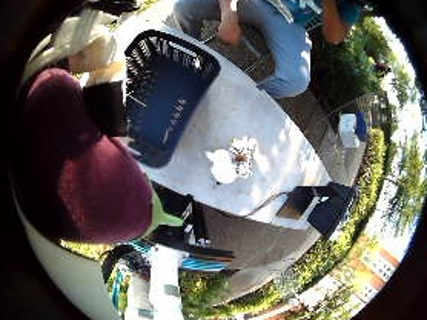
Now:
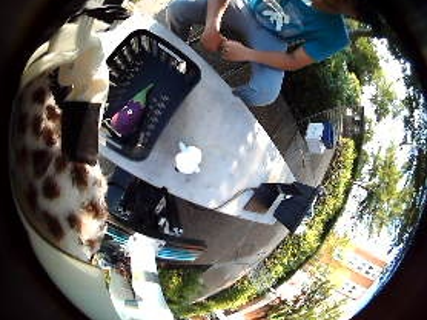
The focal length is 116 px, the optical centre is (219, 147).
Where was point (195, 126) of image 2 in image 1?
[220, 127]
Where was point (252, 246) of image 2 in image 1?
[282, 253]
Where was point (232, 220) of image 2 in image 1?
[263, 227]
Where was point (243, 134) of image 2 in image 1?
[274, 132]
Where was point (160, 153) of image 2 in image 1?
[183, 157]
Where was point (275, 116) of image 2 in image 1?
[304, 110]
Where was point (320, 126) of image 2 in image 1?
[352, 117]
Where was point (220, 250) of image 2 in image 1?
[248, 256]
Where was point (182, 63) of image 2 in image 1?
[197, 58]
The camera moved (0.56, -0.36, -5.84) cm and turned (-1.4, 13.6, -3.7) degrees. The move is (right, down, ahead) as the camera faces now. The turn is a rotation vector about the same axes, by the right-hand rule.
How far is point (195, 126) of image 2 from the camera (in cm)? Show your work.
Same point in image 1: (220, 127)
Lens distortion: small
Without the rotation = (220, 127) rotated by (1.4, -13.6, 3.7) degrees = (193, 123)
Disparity in y = 123 − 126 = -3 px, too small to triangulate
Estimated depth ≈ 50.2 cm
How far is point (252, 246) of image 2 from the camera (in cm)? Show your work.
Same point in image 1: (282, 253)
Lens distortion: too large to triangulate
Estimated depth ≈ 202.9 cm
